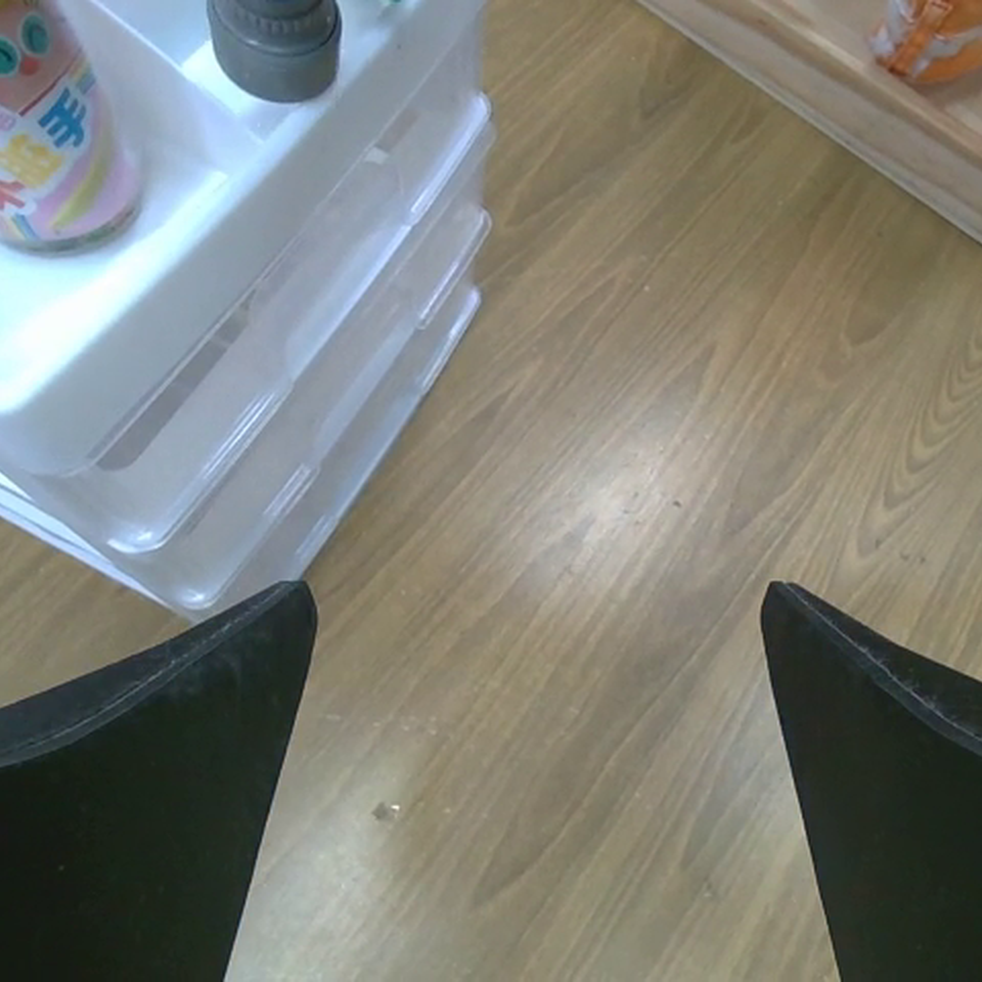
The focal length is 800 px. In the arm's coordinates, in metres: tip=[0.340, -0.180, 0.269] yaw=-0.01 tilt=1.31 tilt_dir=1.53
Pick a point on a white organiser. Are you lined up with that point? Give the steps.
White organiser: at (176, 399)
Going straight down, the gripper lands at: (497, 764)
Offset right in the picture ≈ -0.098 m
Offset up in the picture ≈ 0.075 m
Picture right, in the arm's axes = (cos(yaw), sin(yaw)) = (cos(-0.01), sin(-0.01)) = (1.000, -0.010)
Picture up, in the arm's axes = (-sin(yaw), cos(yaw)) = (0.010, 1.000)
Move = offset right × picture right + offset up × picture up = -0.098 × (1.000, -0.010) + 0.075 × (0.010, 1.000) = (-0.097, 0.076) m
New position = tip + move = (0.340, -0.180) + (-0.097, 0.076) = (0.243, -0.104) m
Length of the move = √((-0.097)² + 0.076²) = 0.123 m
Lined up (within 0.02 m)? 0.123 ≥ 0.02, so no
